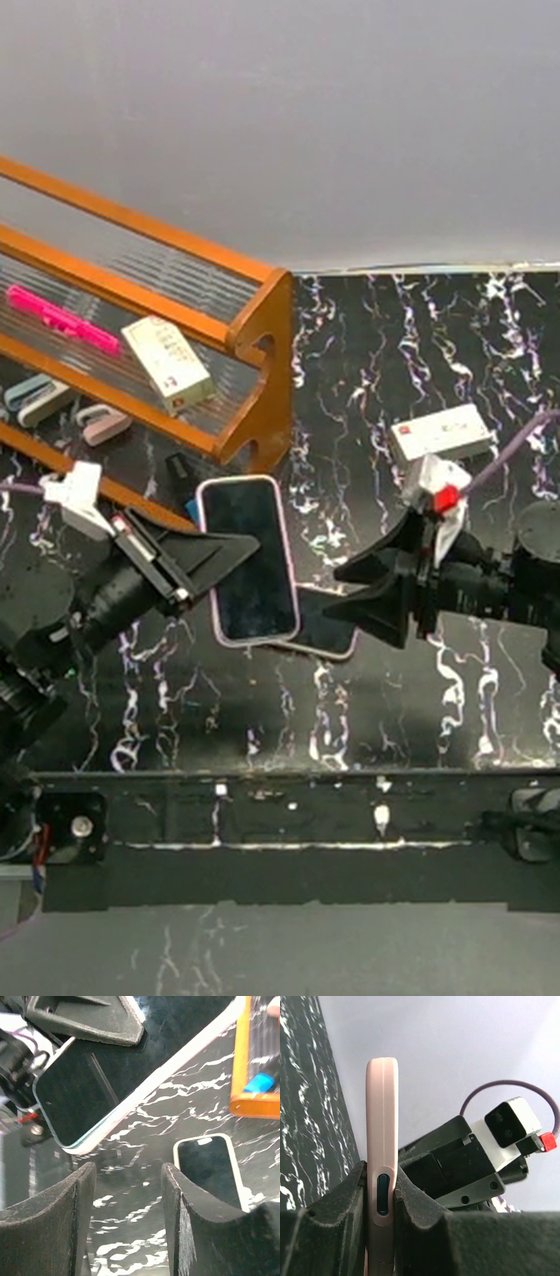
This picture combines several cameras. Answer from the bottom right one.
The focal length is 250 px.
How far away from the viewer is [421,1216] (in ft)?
0.24

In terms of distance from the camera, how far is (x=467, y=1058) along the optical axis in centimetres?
73.6

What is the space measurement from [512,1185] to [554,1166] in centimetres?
12.3

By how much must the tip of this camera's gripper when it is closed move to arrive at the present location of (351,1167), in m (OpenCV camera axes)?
(-0.162, 0.066, 0.520)

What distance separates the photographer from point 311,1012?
2.063ft

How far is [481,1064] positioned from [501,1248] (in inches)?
29.58

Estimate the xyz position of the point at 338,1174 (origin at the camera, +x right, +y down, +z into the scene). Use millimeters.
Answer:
(-194, 92, 579)

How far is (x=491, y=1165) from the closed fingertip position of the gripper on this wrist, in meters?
0.16

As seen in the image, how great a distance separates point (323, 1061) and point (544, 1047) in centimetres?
58.5

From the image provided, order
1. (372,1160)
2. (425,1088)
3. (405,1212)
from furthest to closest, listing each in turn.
(425,1088), (372,1160), (405,1212)

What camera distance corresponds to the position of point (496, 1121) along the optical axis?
0.28 meters

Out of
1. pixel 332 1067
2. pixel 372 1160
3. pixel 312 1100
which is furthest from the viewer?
pixel 332 1067

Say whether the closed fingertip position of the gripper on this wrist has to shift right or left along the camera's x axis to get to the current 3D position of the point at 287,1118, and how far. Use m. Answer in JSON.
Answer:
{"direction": "left", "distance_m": 0.211}

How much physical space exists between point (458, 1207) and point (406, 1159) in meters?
0.07

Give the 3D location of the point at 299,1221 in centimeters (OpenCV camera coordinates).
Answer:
(-1.7, 1.2, 3.3)

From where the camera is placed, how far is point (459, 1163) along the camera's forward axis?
28.0 cm

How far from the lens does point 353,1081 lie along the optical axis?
75.8 cm

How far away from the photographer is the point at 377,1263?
0.333 feet

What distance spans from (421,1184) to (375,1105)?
193 millimetres

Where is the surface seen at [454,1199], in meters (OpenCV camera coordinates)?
(0.032, 0.061, 0.249)

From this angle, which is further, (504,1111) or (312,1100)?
(312,1100)

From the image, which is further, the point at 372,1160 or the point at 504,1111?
the point at 504,1111

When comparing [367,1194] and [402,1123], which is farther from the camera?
[402,1123]

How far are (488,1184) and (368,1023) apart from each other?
652mm

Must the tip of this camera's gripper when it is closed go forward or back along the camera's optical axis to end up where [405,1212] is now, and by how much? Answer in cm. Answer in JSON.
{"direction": "back", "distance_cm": 7.1}

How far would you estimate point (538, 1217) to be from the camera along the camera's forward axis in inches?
1.43

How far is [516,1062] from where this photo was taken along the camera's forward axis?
72.9 centimetres
